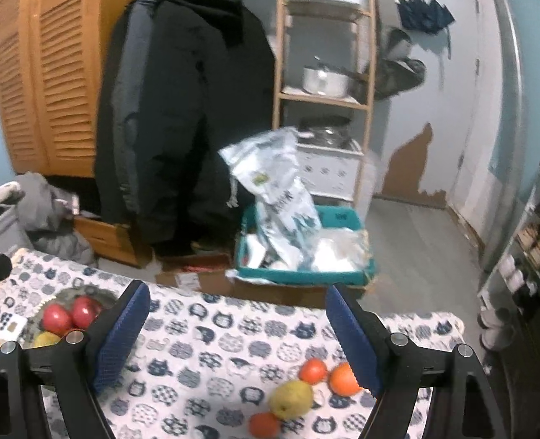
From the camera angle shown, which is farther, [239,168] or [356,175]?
[356,175]

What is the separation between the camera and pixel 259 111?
718 millimetres

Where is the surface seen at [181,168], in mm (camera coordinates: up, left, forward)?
(132, 225, 624)

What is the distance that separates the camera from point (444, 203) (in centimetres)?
162.2

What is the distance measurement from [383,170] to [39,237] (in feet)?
6.26

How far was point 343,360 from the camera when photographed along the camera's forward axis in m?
0.40

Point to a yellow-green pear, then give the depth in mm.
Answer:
[291, 399], 288 mm

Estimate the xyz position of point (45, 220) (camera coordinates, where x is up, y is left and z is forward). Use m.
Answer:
(-0.005, 0.818, 0.683)

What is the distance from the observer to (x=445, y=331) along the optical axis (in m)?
0.41

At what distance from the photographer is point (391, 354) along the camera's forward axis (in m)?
0.07

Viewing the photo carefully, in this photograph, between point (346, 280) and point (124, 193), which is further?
point (124, 193)

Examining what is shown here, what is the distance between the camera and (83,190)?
950mm

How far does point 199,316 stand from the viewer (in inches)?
17.13

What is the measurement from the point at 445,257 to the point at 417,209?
50.0 cm

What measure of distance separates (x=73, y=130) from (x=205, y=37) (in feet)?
1.83

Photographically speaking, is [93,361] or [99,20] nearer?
[93,361]

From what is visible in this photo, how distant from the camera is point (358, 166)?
0.76 m

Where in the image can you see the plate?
(73,292)

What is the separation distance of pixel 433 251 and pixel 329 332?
1160mm
